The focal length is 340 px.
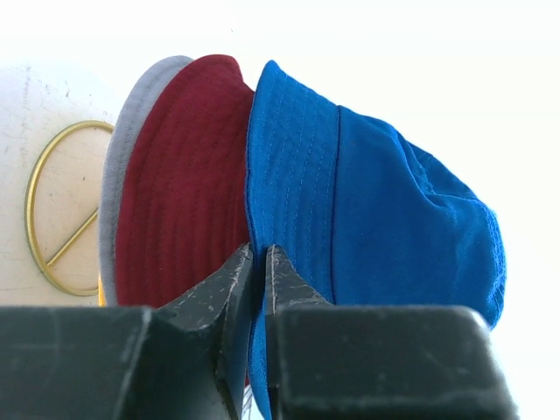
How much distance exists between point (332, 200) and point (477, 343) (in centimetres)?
15.5

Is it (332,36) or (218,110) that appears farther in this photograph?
(332,36)

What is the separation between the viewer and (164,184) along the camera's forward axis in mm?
159

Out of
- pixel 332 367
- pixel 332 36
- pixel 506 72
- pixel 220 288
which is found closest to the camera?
pixel 332 367

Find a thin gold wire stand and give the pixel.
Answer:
(31,193)

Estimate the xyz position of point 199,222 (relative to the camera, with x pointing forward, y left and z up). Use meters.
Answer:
(0.156, 0.034, -0.004)

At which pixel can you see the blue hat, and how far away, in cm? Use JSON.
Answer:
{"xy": [376, 201], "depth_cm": 18.9}

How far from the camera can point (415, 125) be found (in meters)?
0.948

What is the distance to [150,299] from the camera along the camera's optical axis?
147 millimetres

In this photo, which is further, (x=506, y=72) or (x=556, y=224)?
(x=556, y=224)

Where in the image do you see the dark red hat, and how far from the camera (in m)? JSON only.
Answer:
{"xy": [176, 201], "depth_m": 0.158}

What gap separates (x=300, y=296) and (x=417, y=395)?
0.192 feet

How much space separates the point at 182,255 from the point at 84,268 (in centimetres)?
16.9

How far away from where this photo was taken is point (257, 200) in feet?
0.491

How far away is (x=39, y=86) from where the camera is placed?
0.738 feet

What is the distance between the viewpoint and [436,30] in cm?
58.9

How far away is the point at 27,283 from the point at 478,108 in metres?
0.954

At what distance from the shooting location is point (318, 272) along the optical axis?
171mm

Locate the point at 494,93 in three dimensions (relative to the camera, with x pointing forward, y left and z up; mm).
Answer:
(764, -498, 270)

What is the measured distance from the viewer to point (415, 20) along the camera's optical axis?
0.572 metres
